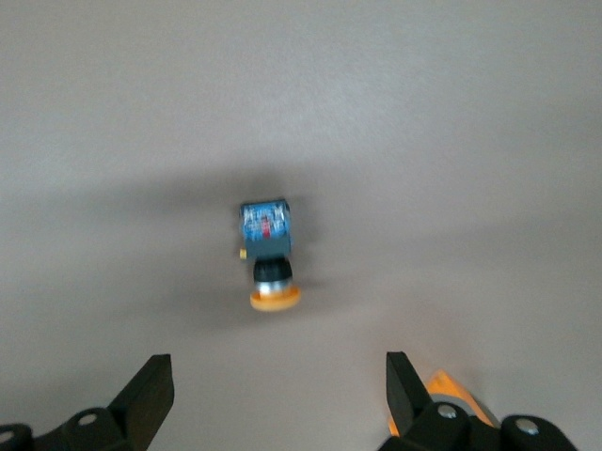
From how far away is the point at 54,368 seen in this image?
0.301 m

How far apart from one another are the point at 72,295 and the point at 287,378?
189 millimetres

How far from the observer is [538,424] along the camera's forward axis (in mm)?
93

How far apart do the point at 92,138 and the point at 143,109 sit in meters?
0.044

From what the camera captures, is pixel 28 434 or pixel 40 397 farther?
pixel 40 397

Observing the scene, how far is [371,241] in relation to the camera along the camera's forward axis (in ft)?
0.955

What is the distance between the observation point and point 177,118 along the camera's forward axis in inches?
10.37

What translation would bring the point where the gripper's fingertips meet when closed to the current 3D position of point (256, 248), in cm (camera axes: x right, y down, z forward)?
(-2.2, -4.4, 9.5)

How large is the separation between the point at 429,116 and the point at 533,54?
0.289 ft

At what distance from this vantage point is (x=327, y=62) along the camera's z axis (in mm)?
260

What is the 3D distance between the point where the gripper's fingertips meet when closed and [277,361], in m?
0.157

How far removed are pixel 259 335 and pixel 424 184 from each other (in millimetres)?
182

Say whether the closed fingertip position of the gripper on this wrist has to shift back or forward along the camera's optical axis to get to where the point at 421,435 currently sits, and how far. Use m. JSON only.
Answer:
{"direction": "back", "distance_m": 0.071}

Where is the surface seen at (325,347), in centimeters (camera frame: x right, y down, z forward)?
(1.9, 10.2, 31.0)

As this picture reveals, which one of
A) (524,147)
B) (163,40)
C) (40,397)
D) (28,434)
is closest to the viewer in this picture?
(28,434)

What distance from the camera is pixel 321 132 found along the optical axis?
0.271 m

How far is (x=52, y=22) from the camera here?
24.5cm

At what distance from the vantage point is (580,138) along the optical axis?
0.282 metres

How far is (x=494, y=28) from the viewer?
26.0 centimetres

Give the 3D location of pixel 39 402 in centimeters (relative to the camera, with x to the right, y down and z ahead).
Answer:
(-22.4, 15.0, 30.7)

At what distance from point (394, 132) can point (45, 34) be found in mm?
253

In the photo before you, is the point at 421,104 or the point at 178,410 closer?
the point at 421,104

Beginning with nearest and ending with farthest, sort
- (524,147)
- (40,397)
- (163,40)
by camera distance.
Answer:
(163,40) < (524,147) < (40,397)

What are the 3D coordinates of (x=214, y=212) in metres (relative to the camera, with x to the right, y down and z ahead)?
(-0.068, -0.011, 0.280)

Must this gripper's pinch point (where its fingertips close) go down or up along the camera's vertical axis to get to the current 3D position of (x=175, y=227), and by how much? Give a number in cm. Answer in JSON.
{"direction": "up", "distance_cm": 5.9}

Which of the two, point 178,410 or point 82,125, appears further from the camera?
point 178,410

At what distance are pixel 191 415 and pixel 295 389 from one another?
0.095 meters
